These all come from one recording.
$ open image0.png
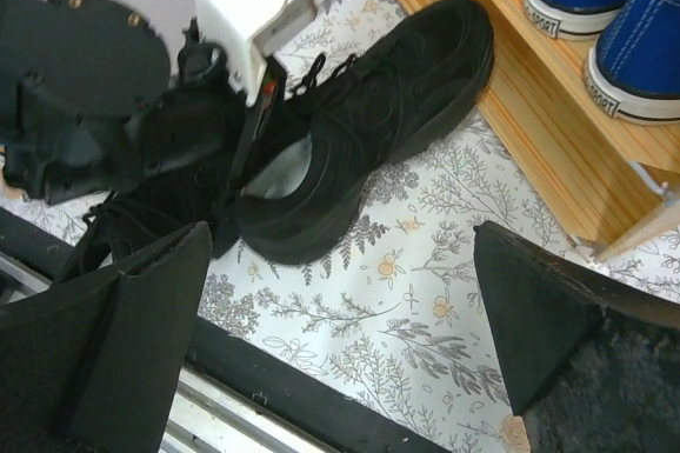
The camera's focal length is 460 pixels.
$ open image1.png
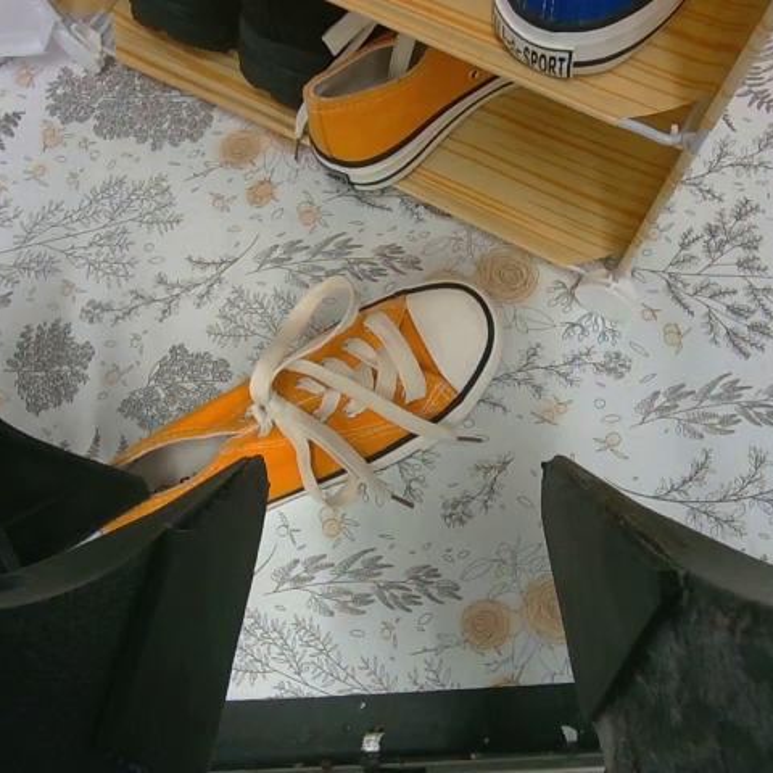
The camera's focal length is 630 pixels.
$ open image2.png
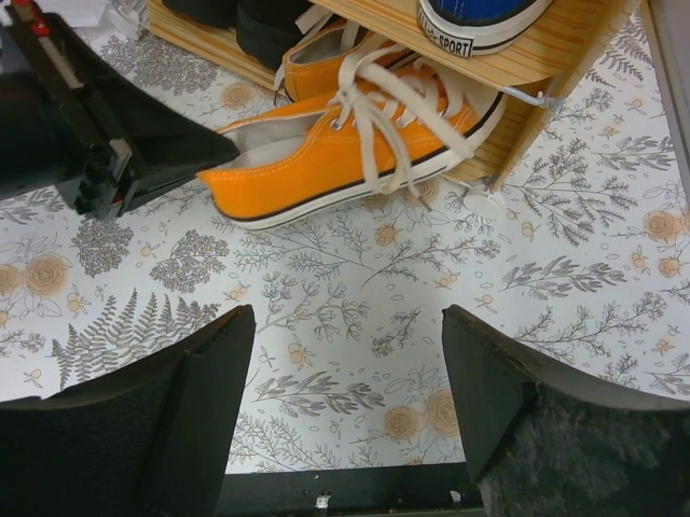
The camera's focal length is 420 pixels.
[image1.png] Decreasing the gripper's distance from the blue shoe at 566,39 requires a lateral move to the right.
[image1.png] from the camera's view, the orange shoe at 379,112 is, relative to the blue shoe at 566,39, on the left.
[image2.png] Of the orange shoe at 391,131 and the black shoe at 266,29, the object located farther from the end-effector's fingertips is the black shoe.
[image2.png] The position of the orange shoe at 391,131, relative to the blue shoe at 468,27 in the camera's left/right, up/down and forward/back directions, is 3.6 cm to the left, 3.9 cm down and 6.0 cm forward.
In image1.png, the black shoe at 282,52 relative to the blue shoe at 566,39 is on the left.
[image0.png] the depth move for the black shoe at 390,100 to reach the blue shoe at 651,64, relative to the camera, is closer
